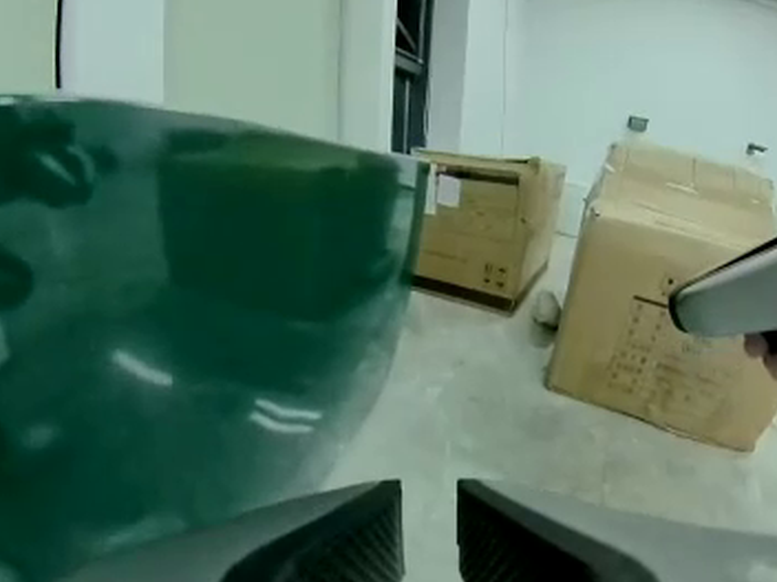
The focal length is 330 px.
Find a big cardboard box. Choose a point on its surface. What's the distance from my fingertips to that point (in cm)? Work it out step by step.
Where the fingertips would meet: pixel (445, 469), depth: about 11.0 cm
Big cardboard box: pixel (491, 212), depth: about 102.7 cm
Ahead = object depth - fingertip depth = 102.7 - 11.0 = 91.7 cm
Right of the fingertips: about 21.0 cm
Down from the fingertips: about -38.6 cm
Total distance = sqrt(ahead^2 + right^2 + down^2) = sqrt(91.7^2 + 21.0^2 + (-38.6)^2) = 101.7 cm
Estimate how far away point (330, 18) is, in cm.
98.0
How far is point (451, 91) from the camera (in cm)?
169.3
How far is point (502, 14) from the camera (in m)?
1.777
